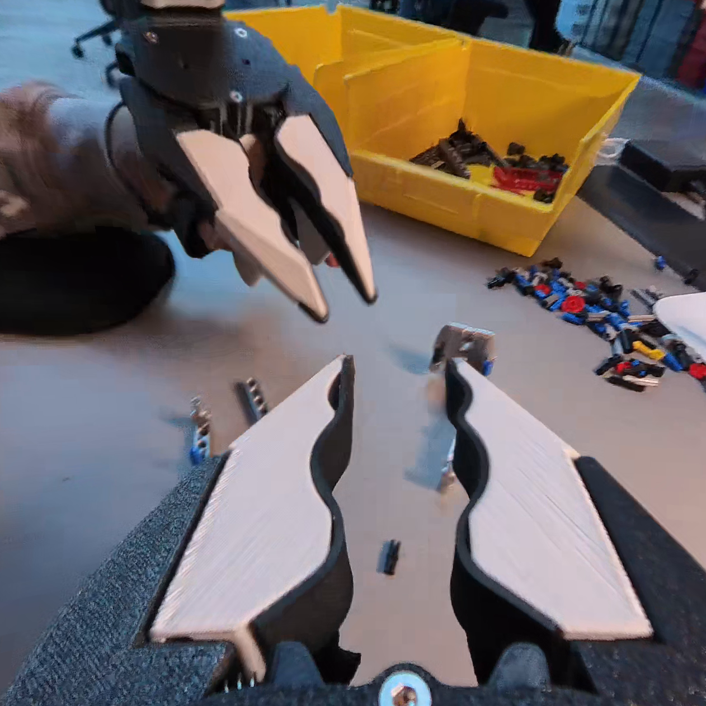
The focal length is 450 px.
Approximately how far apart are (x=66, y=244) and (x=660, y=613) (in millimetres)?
403

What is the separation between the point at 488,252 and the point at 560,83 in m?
0.29

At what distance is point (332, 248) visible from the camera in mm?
237

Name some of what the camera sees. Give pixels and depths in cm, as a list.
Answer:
- small black pin (389, 556): 19.5 cm
- desk (43, 456): 24.5 cm
- grey beam assembly (464, 343): 27.3 cm

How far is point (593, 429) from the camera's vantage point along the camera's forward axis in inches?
10.14

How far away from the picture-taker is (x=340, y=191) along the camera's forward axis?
0.24m

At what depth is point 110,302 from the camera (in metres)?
0.32

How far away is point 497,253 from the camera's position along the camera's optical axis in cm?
41.6

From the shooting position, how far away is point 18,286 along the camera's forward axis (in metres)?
0.32

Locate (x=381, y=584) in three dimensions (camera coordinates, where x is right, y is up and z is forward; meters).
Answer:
(0.014, -0.105, 0.190)

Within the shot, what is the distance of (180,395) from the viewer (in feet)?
0.91

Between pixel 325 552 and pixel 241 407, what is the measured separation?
0.687 ft

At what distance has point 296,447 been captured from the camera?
9.8 cm

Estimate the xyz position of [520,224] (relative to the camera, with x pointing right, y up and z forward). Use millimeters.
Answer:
(145, 106, 384)
